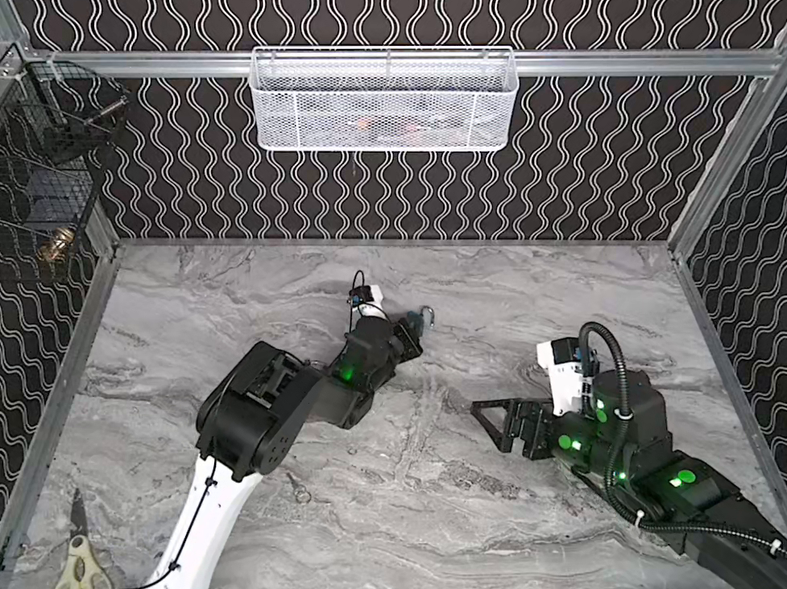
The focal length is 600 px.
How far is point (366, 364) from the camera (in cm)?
87.0
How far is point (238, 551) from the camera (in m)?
0.856
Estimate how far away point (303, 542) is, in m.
0.859
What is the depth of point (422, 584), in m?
0.825
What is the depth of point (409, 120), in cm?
97.7
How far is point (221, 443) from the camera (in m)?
0.631
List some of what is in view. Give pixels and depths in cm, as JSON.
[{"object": "white wire mesh basket", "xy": [339, 103], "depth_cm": 61.6}, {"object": "black wire mesh basket", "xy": [18, 204], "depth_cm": 95.6}]
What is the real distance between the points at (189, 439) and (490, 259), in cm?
66.8
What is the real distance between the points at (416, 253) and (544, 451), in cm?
59.4
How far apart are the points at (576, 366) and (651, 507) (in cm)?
18.0
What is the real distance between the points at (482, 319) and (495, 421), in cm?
22.1
